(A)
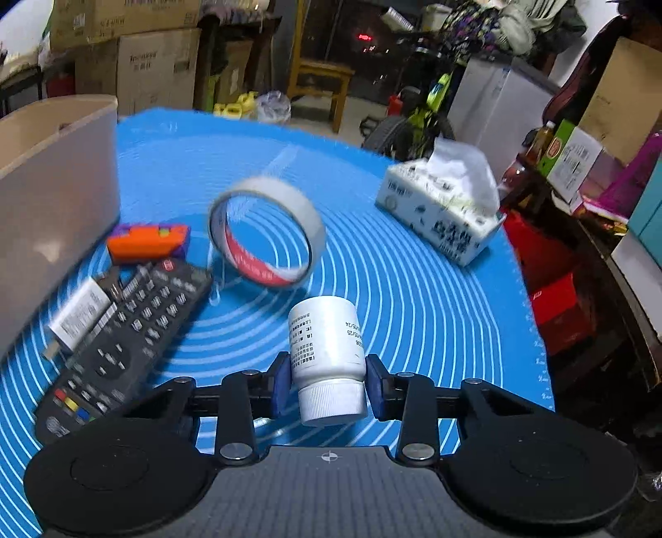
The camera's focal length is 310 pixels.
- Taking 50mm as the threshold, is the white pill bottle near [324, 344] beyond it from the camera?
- Yes
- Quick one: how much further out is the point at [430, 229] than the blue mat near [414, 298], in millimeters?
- 55mm
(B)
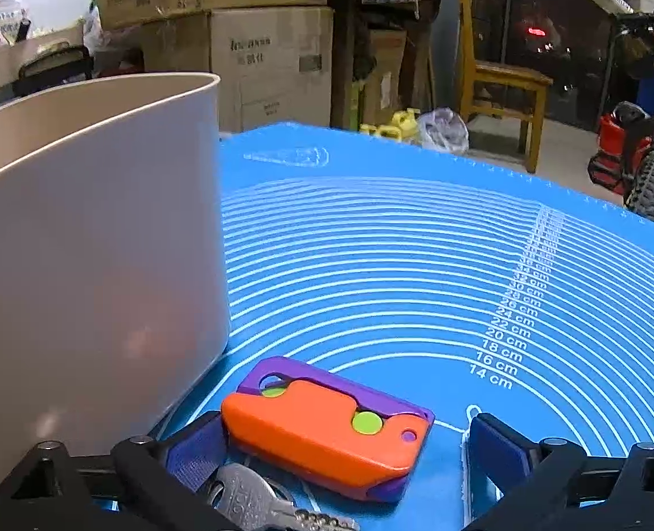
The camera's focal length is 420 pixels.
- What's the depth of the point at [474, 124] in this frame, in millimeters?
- 2207mm
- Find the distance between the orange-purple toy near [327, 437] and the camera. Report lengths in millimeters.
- 128mm
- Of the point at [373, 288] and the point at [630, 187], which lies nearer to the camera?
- The point at [373, 288]
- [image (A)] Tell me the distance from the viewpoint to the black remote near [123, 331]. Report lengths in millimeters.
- 158mm
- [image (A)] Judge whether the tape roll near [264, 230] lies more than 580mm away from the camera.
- No
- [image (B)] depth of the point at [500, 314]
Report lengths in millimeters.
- 211mm
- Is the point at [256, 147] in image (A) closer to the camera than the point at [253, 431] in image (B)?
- No
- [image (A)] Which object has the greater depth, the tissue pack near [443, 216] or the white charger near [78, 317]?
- The tissue pack
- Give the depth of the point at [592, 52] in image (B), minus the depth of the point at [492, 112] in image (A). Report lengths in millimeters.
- 1167mm
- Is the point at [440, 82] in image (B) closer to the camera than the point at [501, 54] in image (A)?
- No
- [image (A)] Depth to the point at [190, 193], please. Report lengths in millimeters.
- 297mm
